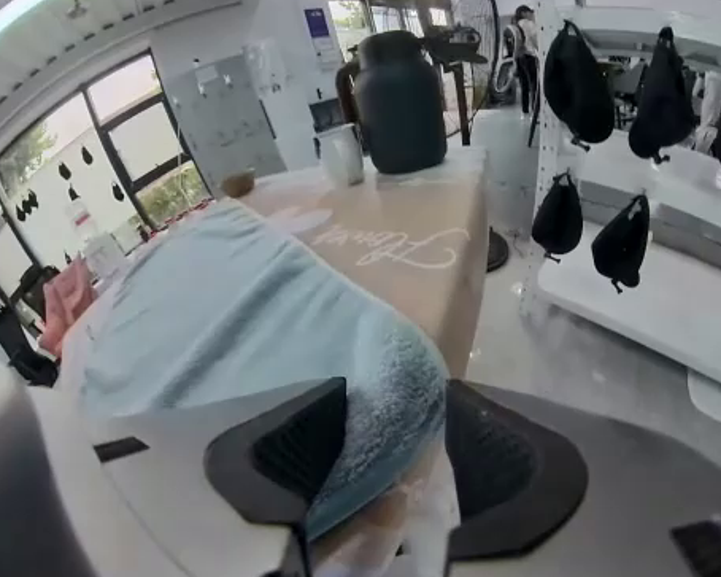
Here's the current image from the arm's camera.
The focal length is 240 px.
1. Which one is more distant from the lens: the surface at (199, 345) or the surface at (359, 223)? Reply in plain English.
Between the surface at (199, 345) and the surface at (359, 223), the more distant from the lens is the surface at (359, 223).
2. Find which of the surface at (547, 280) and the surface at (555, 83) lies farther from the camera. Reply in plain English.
Looking at the surface at (547, 280) and the surface at (555, 83), the one further back is the surface at (547, 280).
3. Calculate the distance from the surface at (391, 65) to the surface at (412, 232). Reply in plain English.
The real-world distance between the surface at (391, 65) and the surface at (412, 232) is approximately 25.4cm.
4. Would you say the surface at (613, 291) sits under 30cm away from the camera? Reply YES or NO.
NO
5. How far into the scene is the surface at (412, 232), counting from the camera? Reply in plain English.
Looking through the camera, the surface at (412, 232) is about 21.5cm away.
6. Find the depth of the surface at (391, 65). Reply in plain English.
The range from the camera to the surface at (391, 65) is 24.6cm.
